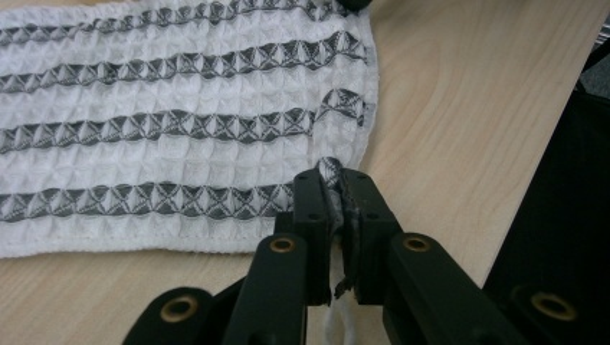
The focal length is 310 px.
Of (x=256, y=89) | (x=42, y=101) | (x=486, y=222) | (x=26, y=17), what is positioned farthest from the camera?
(x=26, y=17)

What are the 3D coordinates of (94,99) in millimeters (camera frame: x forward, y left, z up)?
(149, 102, 35)

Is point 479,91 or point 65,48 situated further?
point 65,48

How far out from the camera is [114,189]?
12.9cm

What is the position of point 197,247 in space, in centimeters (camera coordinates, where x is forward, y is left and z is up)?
(11.5, 4.0, -2.8)

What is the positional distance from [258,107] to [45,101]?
0.366 feet

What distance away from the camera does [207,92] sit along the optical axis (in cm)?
14.4

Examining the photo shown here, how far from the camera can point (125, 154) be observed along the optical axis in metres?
0.135

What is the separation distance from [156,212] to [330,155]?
0.237ft

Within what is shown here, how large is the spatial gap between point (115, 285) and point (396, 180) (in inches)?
4.51

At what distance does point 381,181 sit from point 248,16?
0.352 feet

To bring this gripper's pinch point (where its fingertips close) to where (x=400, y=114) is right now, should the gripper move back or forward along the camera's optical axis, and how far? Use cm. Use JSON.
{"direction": "forward", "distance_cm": 2.0}

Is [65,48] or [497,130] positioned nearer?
[497,130]

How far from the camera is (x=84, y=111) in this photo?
147mm

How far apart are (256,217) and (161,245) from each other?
0.042 meters

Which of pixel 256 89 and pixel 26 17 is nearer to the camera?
pixel 256 89

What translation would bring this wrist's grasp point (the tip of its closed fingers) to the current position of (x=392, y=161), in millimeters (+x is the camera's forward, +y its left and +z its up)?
(12, -25, 12)

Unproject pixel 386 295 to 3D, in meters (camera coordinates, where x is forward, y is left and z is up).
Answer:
(0.074, -0.019, -0.029)

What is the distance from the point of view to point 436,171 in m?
0.121

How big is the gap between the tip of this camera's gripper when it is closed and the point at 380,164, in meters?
0.025

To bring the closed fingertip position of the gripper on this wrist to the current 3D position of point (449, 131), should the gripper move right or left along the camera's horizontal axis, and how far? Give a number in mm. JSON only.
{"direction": "right", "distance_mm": 50}

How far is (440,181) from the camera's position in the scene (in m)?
0.119

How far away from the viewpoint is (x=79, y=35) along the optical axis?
0.550 ft

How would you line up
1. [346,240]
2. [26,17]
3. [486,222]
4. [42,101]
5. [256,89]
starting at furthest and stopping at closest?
[26,17]
[42,101]
[256,89]
[486,222]
[346,240]

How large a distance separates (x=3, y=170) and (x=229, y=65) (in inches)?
4.38

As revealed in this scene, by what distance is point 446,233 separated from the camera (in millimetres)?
111

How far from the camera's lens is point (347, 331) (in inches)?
3.42
